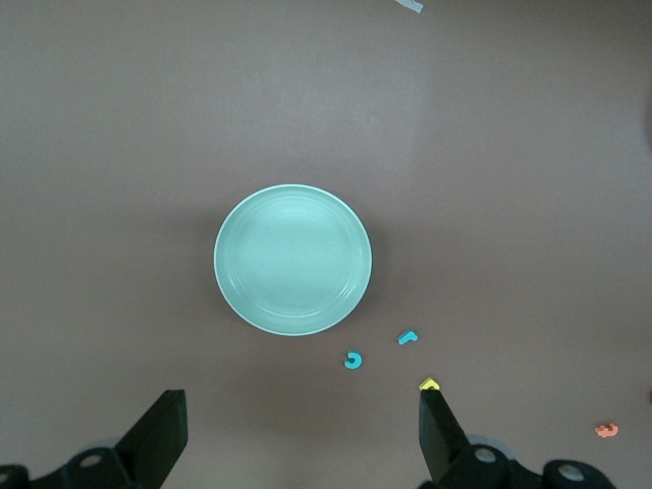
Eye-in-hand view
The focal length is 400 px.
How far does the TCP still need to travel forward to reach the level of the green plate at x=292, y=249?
356 mm from the fingertips.
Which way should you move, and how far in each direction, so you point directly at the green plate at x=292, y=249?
That's 38 mm to the left and 31 mm up.
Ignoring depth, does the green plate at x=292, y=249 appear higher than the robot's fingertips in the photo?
Yes.
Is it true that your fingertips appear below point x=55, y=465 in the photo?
No.
